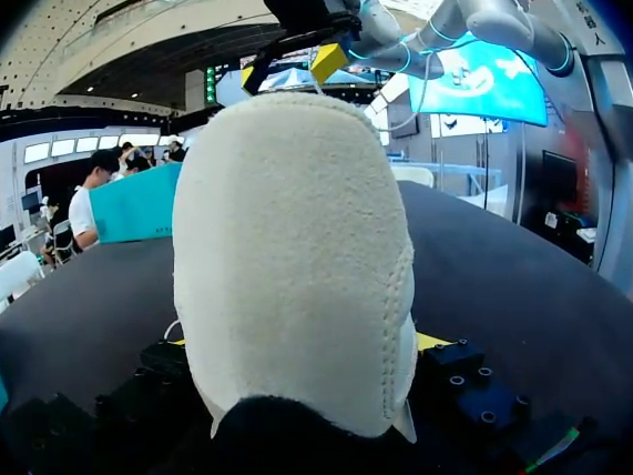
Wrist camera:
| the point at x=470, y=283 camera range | 185 mm |
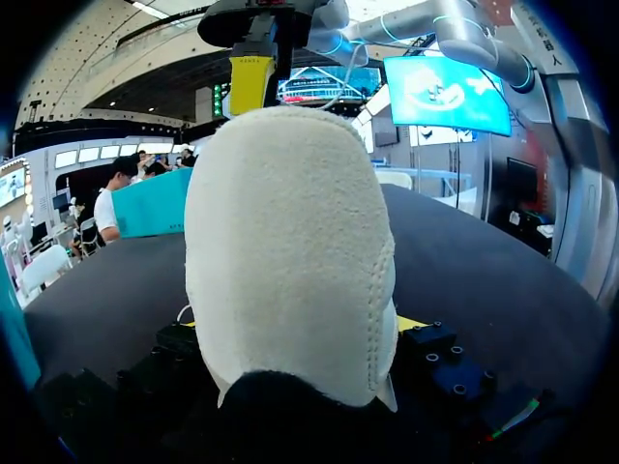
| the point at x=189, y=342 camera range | 67 mm |
